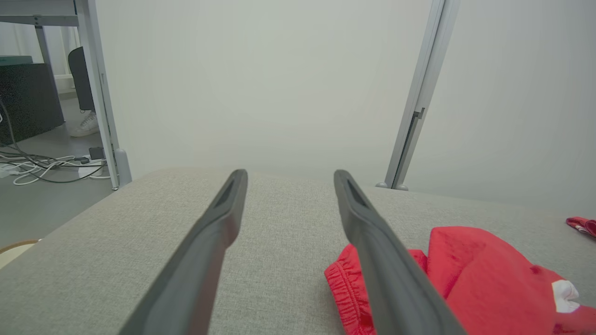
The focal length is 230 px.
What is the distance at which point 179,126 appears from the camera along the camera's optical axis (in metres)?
0.82

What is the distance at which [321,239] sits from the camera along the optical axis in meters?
0.32

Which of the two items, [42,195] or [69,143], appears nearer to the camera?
[42,195]

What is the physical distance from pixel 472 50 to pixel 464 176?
39.0cm

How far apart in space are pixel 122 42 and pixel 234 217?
36.95 inches

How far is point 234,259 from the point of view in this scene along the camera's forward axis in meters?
0.28

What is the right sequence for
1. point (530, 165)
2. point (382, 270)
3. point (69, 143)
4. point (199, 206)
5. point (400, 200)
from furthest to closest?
point (69, 143) → point (530, 165) → point (400, 200) → point (199, 206) → point (382, 270)

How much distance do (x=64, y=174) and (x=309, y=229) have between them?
155.4 centimetres

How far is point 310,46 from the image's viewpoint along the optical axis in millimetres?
662

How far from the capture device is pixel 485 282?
20.4cm

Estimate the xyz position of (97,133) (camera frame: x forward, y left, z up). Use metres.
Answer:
(1.792, 1.603, 0.212)

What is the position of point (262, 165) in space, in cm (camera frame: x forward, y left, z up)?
(83.2, 12.6, -2.0)

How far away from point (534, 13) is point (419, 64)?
0.31m

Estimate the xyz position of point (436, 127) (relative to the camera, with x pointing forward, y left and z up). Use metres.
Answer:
(0.708, -0.433, 0.103)

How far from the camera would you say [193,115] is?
793 millimetres

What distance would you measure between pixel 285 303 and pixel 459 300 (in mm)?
161

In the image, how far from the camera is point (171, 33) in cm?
69.8

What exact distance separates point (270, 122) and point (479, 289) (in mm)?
668

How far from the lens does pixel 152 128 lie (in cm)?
83.5

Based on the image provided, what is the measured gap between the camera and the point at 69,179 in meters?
1.17

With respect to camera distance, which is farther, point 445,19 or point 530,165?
point 530,165

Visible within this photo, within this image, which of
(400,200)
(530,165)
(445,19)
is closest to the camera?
(400,200)
